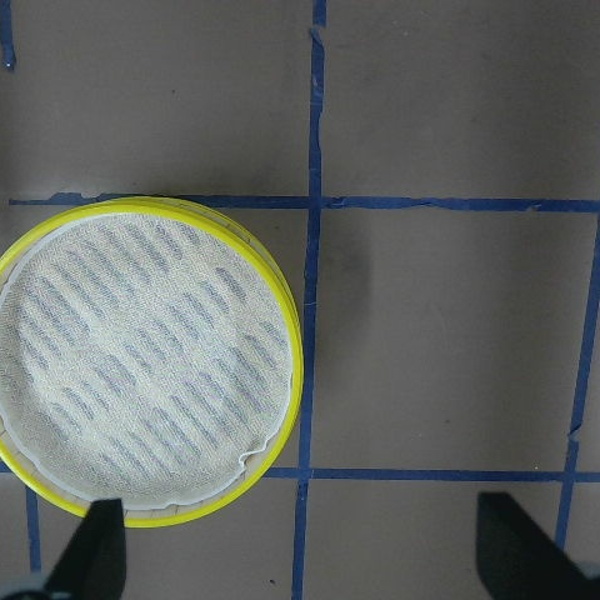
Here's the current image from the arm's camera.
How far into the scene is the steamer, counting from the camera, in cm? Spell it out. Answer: Forty-one centimetres.
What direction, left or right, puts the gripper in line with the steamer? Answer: Left.
